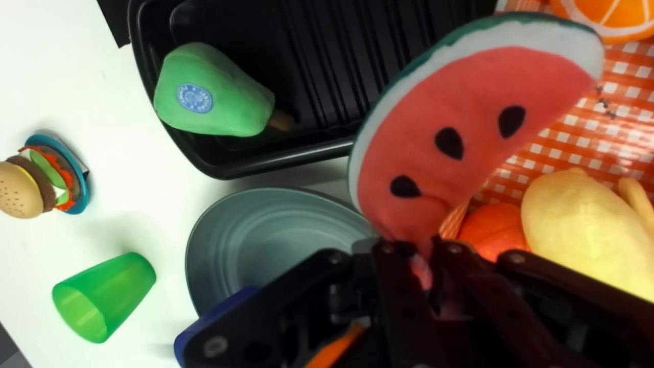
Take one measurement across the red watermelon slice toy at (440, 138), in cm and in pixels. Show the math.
Real size ≈ 7.9 cm
Edge pixels: (365, 217), (556, 18)
Size in pixels = √((556 − 365)² + (217 − 18)²) = 276 px
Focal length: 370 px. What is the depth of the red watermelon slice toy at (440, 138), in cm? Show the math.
Depth = focal length × real size ÷ size in pixels = 370 × 7.9 ÷ 276 = 10.6 cm
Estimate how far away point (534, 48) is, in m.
0.096
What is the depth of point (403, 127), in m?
0.110
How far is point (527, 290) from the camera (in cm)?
11.2
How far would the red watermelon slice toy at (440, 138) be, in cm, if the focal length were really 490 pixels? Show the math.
Depth = focal length × real size ÷ size in pixels = 490 × 7.9 ÷ 276 = 14.0 cm
